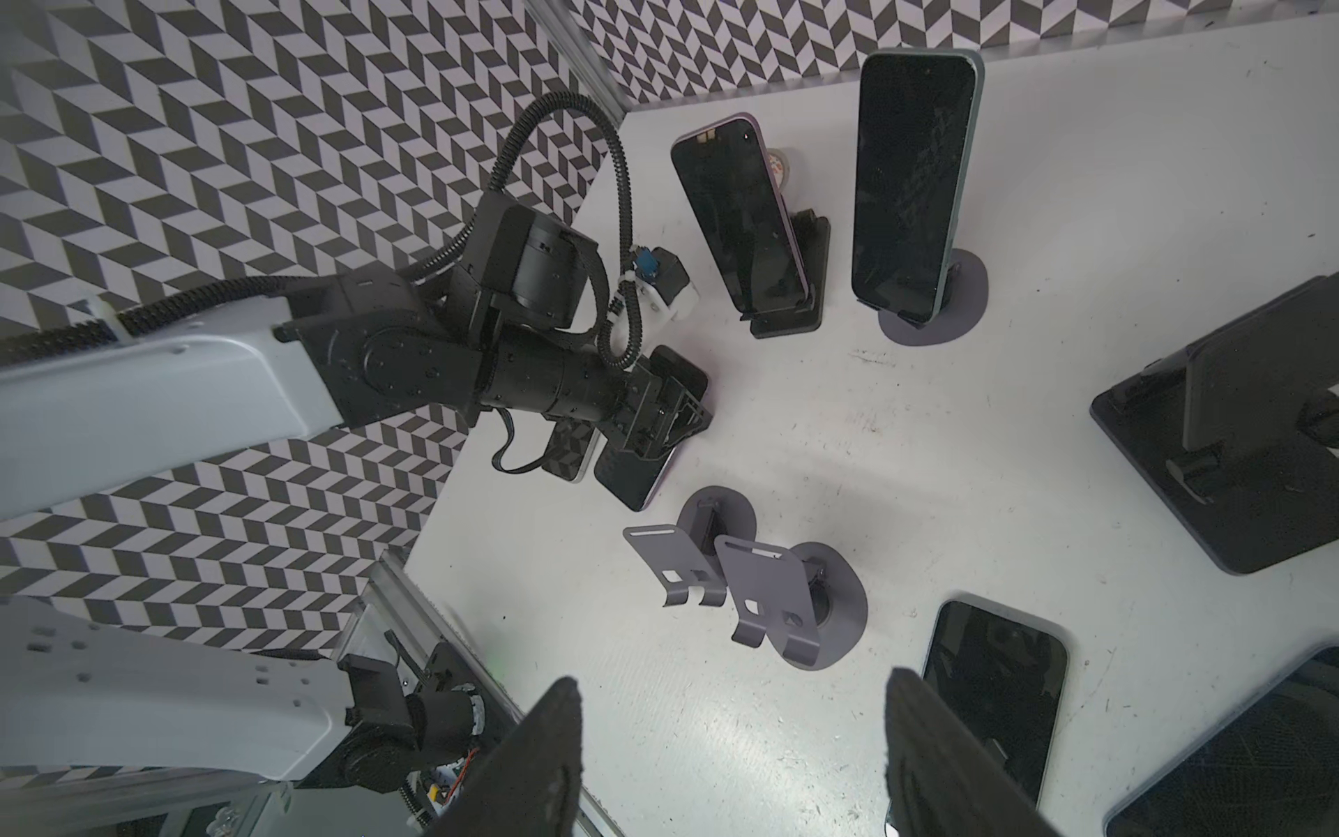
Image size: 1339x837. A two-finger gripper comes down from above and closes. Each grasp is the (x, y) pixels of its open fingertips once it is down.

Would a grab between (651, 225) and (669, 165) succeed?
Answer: No

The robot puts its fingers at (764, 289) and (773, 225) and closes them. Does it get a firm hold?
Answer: No

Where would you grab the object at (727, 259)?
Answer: [[678, 191], [776, 143]]

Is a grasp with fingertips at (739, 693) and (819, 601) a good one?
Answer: No

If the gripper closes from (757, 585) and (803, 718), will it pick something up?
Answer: No

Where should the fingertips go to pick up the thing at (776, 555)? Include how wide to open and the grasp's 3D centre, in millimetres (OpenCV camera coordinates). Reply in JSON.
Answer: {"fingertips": [[716, 568], [826, 602]], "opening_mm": 73, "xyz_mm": [33, 83, 284]}

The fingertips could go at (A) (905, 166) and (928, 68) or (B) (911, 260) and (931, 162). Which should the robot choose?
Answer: A

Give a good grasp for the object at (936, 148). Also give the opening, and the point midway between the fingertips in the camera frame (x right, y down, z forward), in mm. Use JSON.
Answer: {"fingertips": [[852, 110], [1003, 115]], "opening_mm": 88, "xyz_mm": [117, -174, 262]}

